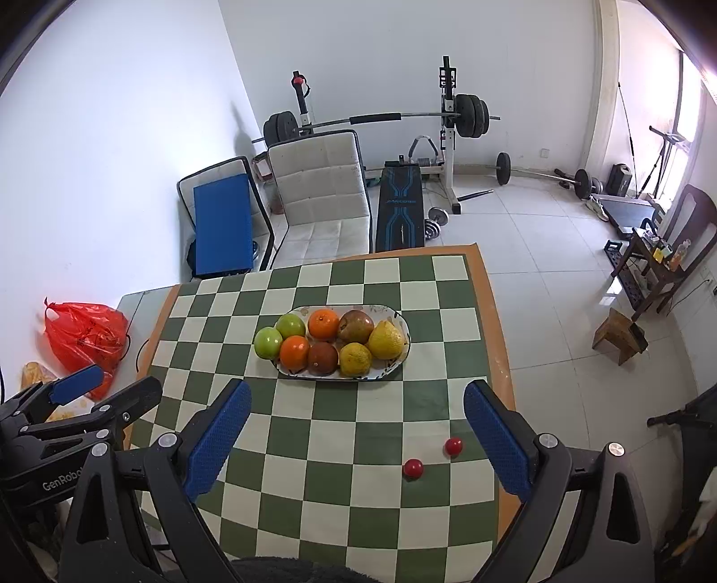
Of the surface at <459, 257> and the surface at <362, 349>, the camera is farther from the surface at <459, 257>.
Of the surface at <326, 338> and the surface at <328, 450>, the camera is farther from the surface at <326, 338>.
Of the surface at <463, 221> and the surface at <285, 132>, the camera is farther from the surface at <463, 221>.
